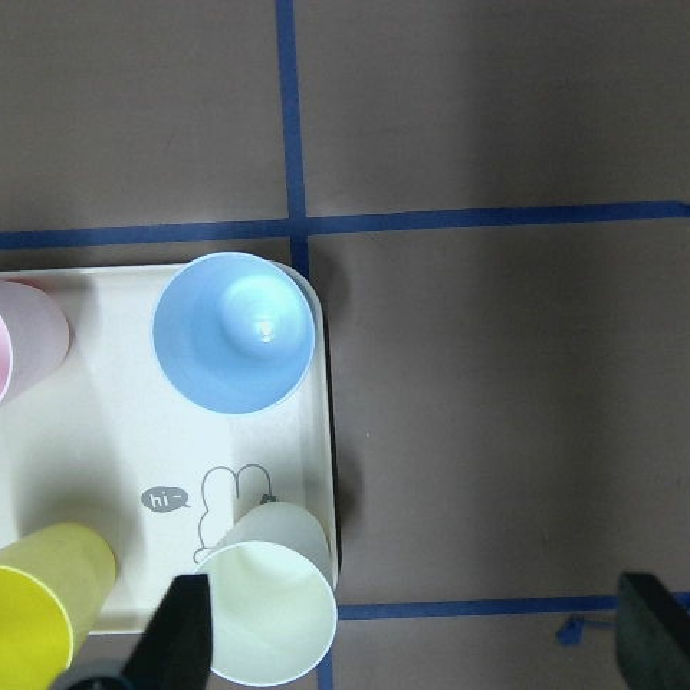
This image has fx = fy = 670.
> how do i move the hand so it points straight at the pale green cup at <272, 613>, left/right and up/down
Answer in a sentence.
Move 0.07 m to the left and 0.12 m down to align with the pale green cup at <272, 613>.
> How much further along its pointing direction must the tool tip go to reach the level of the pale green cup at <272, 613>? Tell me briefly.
About 0.21 m, forward only.
